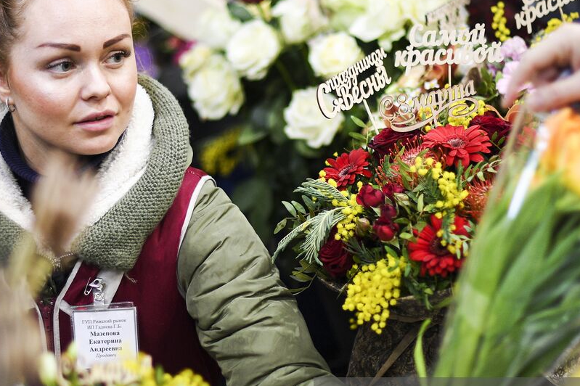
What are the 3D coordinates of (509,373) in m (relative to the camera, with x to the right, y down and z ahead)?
(0.21, 0.17, 0.83)

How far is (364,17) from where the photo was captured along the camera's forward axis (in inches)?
71.7

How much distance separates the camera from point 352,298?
1.18m

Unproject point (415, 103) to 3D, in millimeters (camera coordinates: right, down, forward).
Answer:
(186, -133, 1319)

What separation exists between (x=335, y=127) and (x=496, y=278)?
3.15 feet

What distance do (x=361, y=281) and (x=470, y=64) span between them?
51 centimetres

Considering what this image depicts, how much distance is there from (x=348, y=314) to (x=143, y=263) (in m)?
0.49

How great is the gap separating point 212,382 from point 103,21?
57 cm

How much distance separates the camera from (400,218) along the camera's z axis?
119 centimetres

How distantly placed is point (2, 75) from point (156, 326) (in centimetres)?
47

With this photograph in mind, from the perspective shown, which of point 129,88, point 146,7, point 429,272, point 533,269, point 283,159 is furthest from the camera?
point 146,7

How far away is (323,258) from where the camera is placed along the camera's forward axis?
1.25 metres

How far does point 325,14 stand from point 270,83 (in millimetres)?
195

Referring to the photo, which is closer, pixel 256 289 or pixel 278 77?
pixel 256 289

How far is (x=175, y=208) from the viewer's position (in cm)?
133

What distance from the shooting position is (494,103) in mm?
1518

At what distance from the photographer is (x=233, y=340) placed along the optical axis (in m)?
1.25

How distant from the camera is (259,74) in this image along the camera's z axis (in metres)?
1.91

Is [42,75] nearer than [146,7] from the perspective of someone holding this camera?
Yes

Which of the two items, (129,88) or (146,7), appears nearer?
(129,88)

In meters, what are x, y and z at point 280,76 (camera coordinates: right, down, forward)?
(-0.02, -0.26, 1.98)

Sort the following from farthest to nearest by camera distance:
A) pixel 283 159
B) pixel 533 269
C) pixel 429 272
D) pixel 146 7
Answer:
pixel 146 7 → pixel 283 159 → pixel 429 272 → pixel 533 269

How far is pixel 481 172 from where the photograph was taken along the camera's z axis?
1.19 meters
